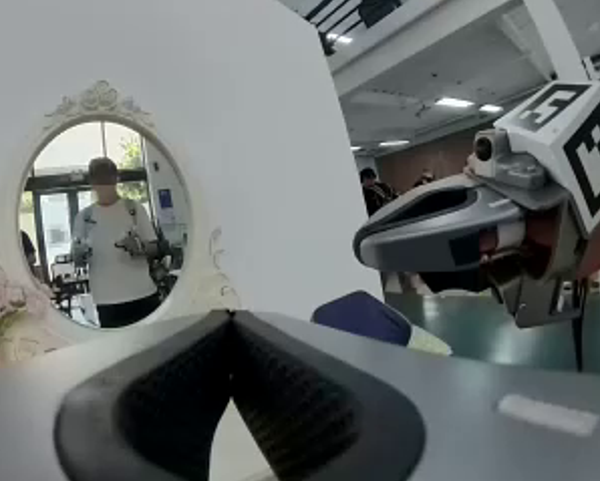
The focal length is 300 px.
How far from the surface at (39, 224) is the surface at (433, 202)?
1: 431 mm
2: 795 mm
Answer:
2
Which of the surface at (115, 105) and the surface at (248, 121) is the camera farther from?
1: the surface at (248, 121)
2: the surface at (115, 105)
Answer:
1
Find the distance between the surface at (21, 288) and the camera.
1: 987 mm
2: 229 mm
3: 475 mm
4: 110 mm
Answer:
3
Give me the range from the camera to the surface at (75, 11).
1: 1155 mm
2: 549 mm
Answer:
2
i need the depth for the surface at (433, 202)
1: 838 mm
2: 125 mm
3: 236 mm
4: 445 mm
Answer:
3
